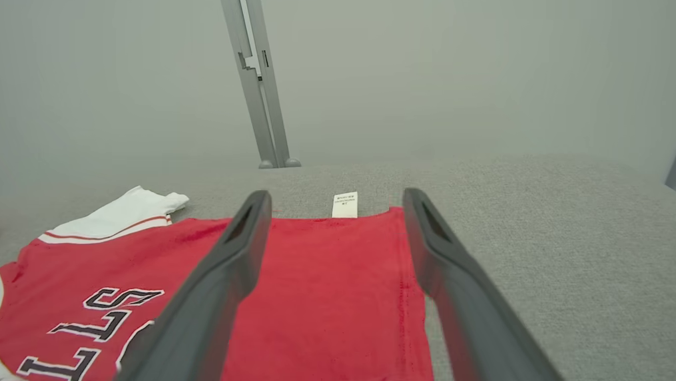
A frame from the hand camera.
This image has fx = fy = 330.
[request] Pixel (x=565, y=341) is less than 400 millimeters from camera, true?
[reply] yes
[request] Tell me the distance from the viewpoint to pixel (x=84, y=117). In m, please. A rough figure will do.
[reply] 0.80 meters
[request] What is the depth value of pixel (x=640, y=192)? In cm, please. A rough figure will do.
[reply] 36 centimeters
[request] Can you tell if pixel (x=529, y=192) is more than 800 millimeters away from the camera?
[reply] no
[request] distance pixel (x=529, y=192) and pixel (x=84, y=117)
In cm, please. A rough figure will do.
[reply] 98 centimeters
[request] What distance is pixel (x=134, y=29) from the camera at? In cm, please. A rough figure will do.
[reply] 69 centimeters
